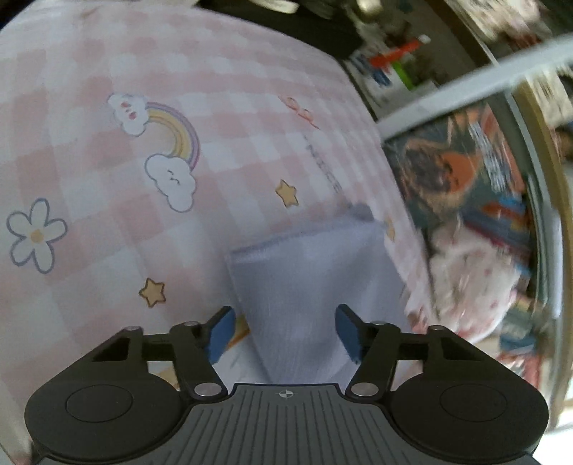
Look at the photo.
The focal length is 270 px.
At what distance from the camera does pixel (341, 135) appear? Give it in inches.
13.4 inches.
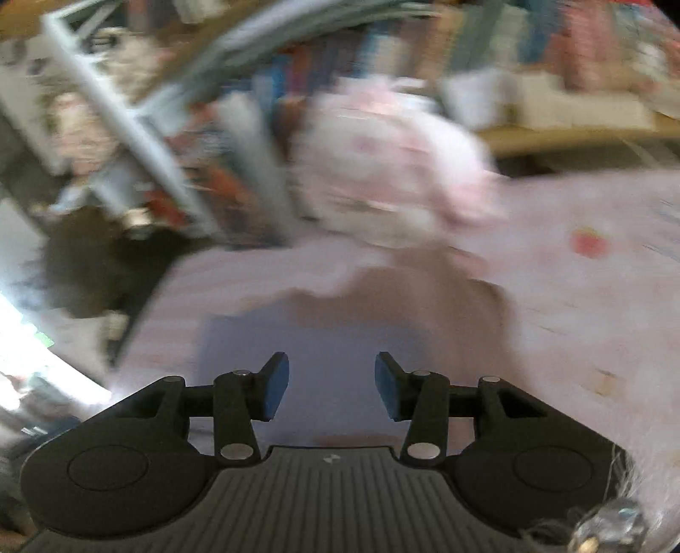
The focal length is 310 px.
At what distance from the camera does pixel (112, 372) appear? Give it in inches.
20.9 inches.
